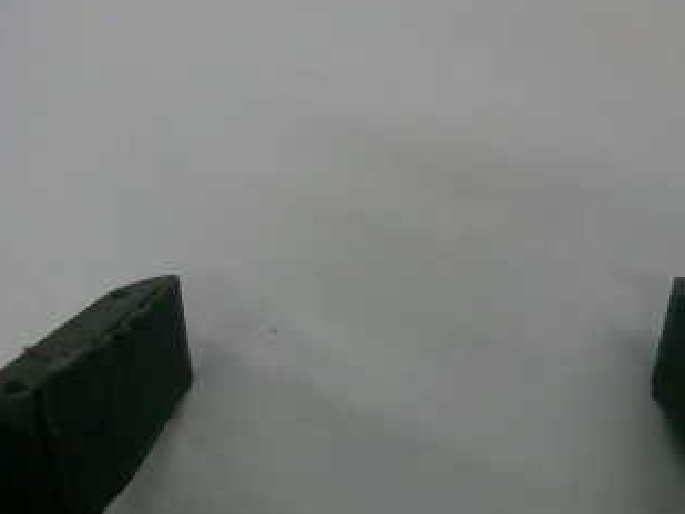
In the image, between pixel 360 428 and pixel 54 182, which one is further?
pixel 54 182

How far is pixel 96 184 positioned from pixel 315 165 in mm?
60

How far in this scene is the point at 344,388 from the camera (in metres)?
0.113

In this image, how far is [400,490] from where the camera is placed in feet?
0.346

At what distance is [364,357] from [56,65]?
123mm

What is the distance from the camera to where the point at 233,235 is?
12.7cm

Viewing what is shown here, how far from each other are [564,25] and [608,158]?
4.3cm

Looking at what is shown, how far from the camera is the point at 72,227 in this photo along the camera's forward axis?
132 mm

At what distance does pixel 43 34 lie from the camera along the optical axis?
5.86 inches

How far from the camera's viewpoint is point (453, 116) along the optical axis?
131 millimetres

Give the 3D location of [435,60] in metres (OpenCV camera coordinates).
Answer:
(0.026, -0.055, 0.134)

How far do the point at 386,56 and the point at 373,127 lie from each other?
0.86 inches

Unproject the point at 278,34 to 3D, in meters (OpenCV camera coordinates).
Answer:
(-0.018, -0.065, 0.142)

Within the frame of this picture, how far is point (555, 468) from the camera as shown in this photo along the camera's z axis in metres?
0.104

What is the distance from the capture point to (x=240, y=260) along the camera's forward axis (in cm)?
12.5

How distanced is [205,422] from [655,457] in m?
0.101

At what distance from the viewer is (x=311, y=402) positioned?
0.113 metres

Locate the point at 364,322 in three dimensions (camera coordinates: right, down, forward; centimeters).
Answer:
(0.6, 1.6, 11.7)
